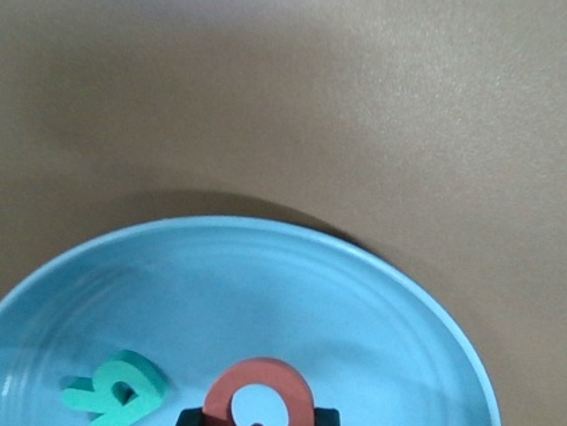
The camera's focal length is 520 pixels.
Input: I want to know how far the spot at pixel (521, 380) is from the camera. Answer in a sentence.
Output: I'd estimate 19.6 centimeters.
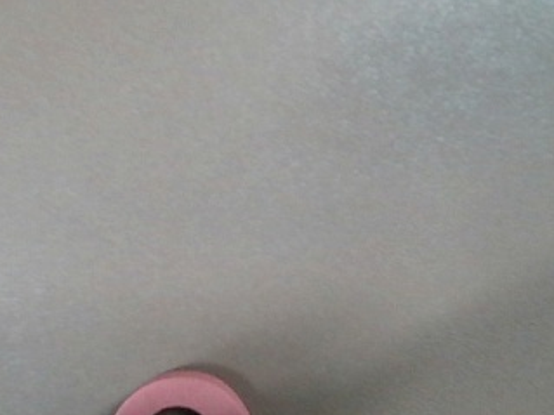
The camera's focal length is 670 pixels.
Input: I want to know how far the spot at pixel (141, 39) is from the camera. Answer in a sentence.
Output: I'd estimate 15.5 centimeters.
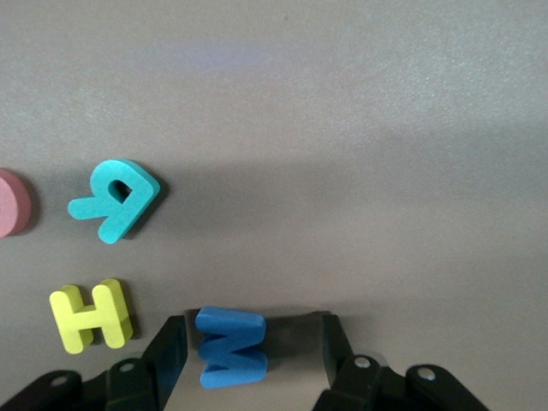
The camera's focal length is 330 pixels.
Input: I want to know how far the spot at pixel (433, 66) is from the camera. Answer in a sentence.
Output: I'd estimate 13.2 centimeters.
